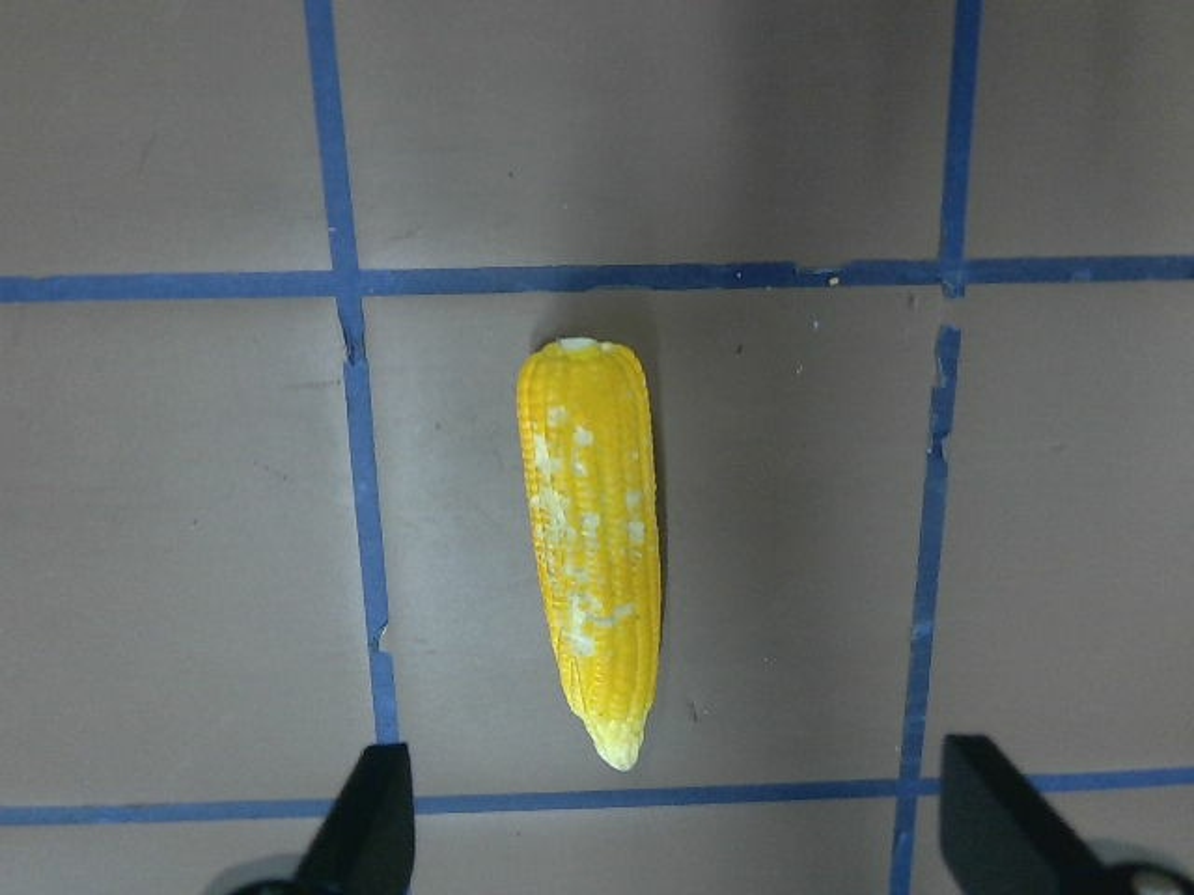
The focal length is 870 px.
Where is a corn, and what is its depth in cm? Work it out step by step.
Pixel: (583, 390)
Opposite edges: (538, 559), (657, 548)
Span in pixels = √((657 − 538)² + (559 − 548)²) = 120 px
Actual span ≈ 4.6 cm
Depth = focal length × actual span / span in pixels = 870 × 4.6 / 120 = 33.3 cm
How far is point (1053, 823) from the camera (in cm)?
11.5
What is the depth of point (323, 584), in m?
0.372
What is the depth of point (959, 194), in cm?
33.6
